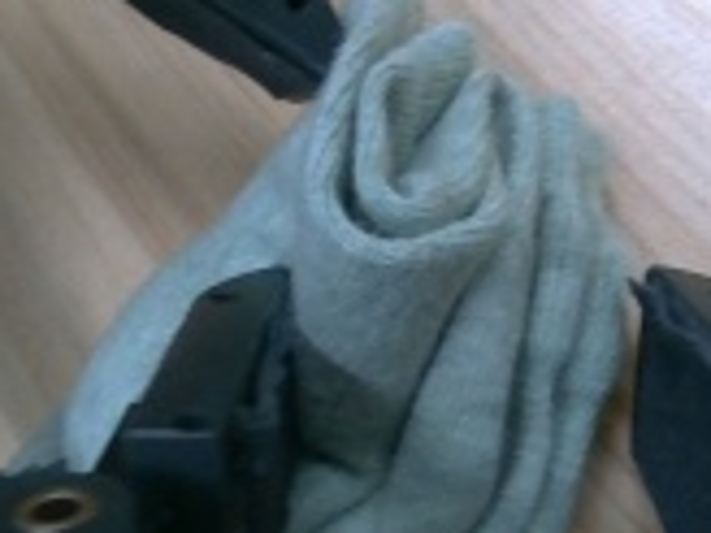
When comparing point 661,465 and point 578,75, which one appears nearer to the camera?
point 661,465

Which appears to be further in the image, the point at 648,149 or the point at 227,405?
the point at 648,149

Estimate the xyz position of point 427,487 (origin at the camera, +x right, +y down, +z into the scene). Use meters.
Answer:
(0.007, 0.021, 0.087)

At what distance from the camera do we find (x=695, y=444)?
2.95 inches

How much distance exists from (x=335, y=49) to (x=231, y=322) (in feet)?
0.120

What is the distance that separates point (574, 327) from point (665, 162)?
1.43 inches

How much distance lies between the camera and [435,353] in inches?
3.46

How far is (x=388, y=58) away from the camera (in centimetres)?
9.3

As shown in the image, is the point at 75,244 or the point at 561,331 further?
the point at 75,244

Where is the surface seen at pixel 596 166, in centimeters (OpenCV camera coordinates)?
(3.1, -1.3, 11.9)

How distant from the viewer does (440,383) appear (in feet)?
0.284

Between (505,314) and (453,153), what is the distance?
0.016 metres

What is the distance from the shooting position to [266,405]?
0.073 metres

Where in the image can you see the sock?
[427, 197]

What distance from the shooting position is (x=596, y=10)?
13.1 cm

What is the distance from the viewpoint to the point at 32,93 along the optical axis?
0.557 ft

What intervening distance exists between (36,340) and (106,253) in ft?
0.056

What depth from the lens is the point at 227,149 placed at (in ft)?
0.482
